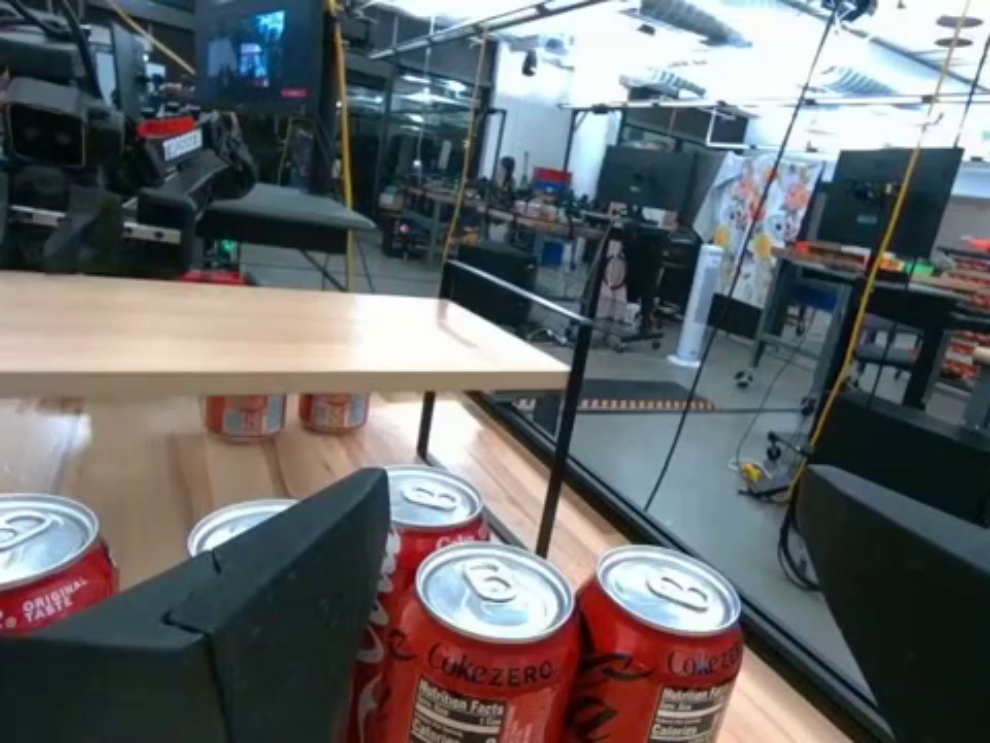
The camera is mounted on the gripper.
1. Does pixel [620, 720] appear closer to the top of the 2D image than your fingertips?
no
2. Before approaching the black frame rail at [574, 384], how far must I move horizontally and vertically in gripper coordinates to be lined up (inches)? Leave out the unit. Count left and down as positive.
-0.5, 4.1
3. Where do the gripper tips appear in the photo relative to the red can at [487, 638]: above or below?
above
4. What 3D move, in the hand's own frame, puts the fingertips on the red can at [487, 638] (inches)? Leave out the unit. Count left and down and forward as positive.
1.1, 3.9, 2.9
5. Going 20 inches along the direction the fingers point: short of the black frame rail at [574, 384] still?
no
